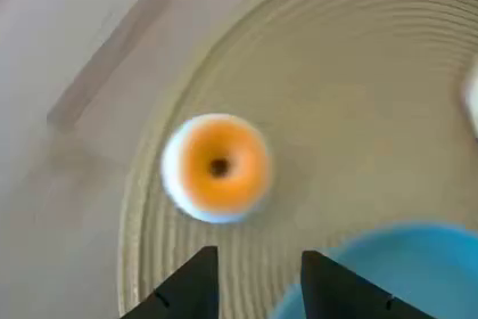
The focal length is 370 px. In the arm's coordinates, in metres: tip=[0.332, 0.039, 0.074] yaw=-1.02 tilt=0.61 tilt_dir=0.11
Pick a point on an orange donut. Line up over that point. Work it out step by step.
Orange donut: at (219, 169)
Going straight down, the gripper lands at: (213, 268)
Offset right in the image ≈ -0.002 m
Offset up in the image ≈ 0.043 m
Image right, in the arm's axes = (cos(yaw), sin(yaw)) = (cos(-1.02), sin(-1.02)) = (0.523, -0.852)
Image up, in the arm's axes = (-sin(yaw), cos(yaw)) = (0.852, 0.523)
Move = offset right × image right + offset up × image up = -0.002 × (0.523, -0.852) + 0.043 × (0.852, 0.523) = (0.036, 0.024) m
Goal = tip + move = (0.332, 0.039) + (0.036, 0.024) = (0.368, 0.063) m
Length of the move = √(0.036² + 0.024²) = 0.043 m
Lined up to begin with (within 0.02 m)? 0.043 ≥ 0.02, so no
